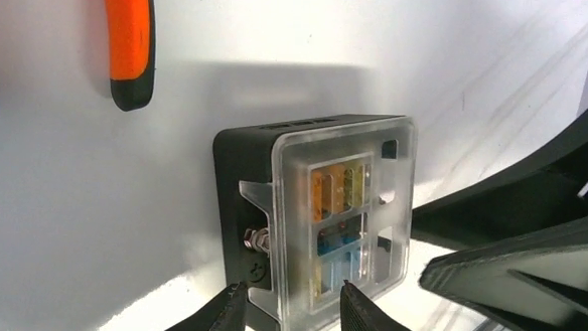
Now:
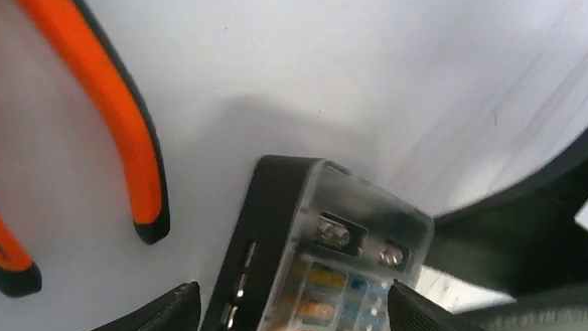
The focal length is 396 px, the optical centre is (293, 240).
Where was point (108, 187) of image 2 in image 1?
[86, 38]
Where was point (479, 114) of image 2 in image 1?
[450, 94]
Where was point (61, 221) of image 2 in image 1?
[28, 59]
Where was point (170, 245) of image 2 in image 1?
[145, 128]
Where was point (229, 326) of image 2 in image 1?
moved
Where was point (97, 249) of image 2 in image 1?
[64, 104]
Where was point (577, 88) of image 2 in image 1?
[530, 100]
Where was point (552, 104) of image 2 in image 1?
[509, 107]
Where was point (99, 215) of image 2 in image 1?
[72, 67]
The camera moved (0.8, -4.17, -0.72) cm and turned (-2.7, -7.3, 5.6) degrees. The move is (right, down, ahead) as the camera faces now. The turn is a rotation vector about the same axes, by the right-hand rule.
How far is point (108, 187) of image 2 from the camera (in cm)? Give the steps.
Same point in image 1: (86, 38)
Lens distortion: small
With the camera's turn undone = (86, 38) rotated by (2.7, 7.3, -5.6) degrees = (124, 45)
Shift in y = 45 − 187 = -142 px
Pixels from centre = 45 − 240 = -195 px
Depth = (focal length × move down − pixels from centre × move ahead) ÷ shift = (396 × (-4.17) − (-195) × (-0.72)) ÷ (-142) = (-1651.32 − 140.4) ÷ (-142) = -1791.72 ÷ (-142) = 12.6 cm
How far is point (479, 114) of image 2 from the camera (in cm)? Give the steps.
Same point in image 1: (450, 94)
Lens distortion: small
With the camera's turn undone = (450, 94) rotated by (2.7, 7.3, -5.6) degrees = (498, 44)
Shift in y = 44 − 114 = -70 px
Pixels from centre = 44 − 240 = -196 px
Depth = (focal length × move down − pixels from centre × move ahead) ÷ shift = (396 × (-4.17) − (-196) × (-0.72)) ÷ (-70) = (-1651.32 − 141.12) ÷ (-70) = -1792.44 ÷ (-70) = 25.6 cm
